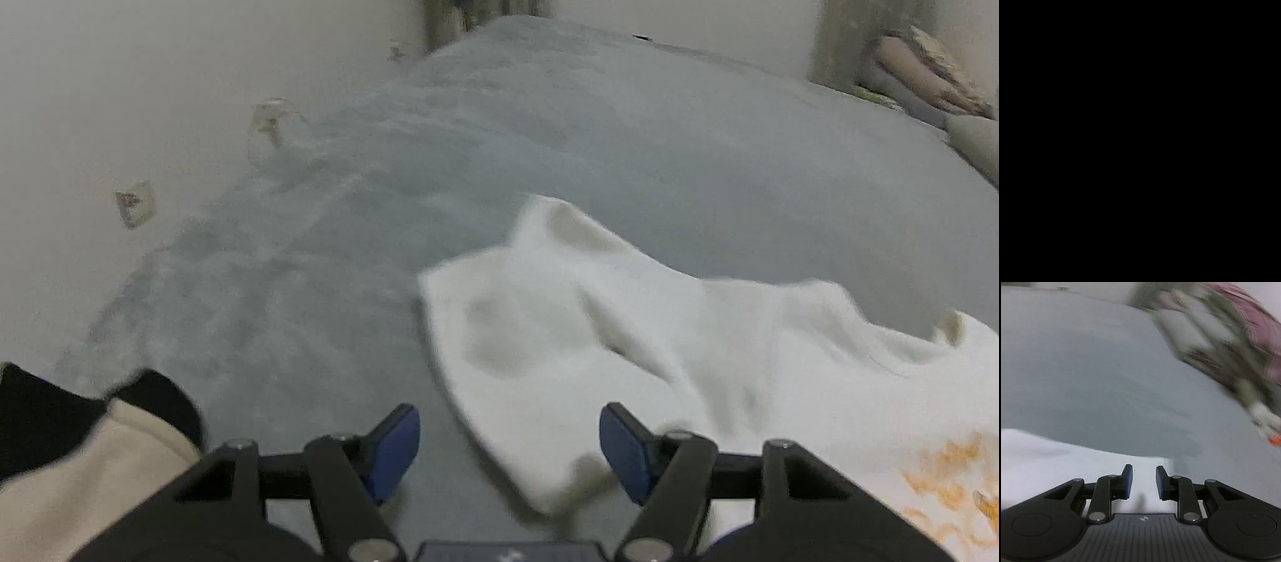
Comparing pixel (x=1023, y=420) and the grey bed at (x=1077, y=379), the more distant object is the grey bed at (x=1077, y=379).
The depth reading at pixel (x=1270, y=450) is 59 cm.
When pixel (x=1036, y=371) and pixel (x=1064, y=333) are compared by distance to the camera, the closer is pixel (x=1036, y=371).
